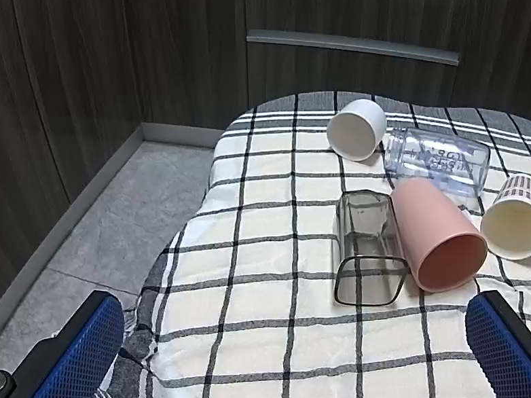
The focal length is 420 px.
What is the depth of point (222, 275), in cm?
39.0
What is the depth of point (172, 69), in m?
1.246
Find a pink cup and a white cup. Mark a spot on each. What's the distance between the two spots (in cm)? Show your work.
Pink cup: at (444, 237), depth: about 34.5 cm
White cup: at (358, 130), depth: about 52.5 cm
Gap across the image: about 12.3 cm
Depth gap = 52.5 - 34.5 = 18.0 cm
Straight-line distance = sqrt(gap across the image^2 + depth gap^2) = sqrt(12.3^2 + 18.0^2) = 21.8 cm
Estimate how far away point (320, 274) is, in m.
0.396
